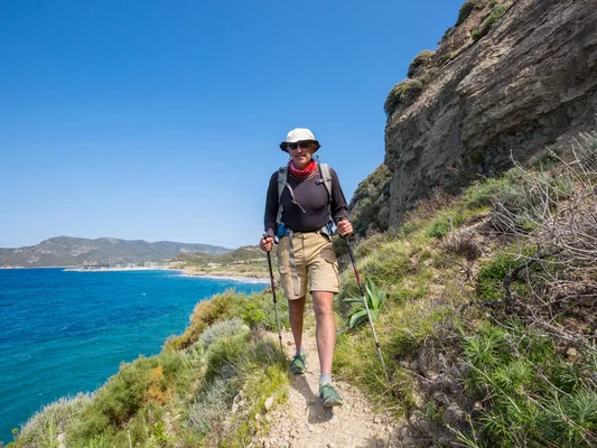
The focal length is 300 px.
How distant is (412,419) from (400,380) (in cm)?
40

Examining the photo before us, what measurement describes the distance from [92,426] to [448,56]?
1942 cm

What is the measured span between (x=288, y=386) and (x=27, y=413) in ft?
42.9

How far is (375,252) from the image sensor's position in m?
7.63

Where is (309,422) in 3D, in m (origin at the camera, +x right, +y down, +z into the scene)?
(0.12, 2.10, 3.12)

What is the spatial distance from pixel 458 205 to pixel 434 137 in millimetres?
6793

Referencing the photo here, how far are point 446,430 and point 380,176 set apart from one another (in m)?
29.1

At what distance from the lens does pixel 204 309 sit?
12853 mm

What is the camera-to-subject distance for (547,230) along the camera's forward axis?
268cm

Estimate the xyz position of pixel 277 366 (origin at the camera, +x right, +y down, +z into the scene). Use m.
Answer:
(-0.28, 1.91, 3.96)

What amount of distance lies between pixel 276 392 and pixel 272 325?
351cm

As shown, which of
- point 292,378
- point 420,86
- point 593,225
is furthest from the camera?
point 420,86

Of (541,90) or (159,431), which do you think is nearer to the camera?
(159,431)

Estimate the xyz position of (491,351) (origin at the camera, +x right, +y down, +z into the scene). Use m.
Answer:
(1.60, 1.06, 2.49)

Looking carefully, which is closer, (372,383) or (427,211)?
(372,383)

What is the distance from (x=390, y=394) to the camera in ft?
10.1

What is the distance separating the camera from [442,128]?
1285 cm

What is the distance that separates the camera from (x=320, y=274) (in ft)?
11.5

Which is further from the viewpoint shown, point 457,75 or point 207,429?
point 457,75

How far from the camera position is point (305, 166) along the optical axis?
3721 mm

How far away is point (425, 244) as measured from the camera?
598cm

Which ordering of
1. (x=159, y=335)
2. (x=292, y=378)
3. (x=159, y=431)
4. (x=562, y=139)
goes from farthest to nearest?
(x=159, y=335) → (x=562, y=139) → (x=159, y=431) → (x=292, y=378)

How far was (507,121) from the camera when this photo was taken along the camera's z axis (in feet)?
31.1
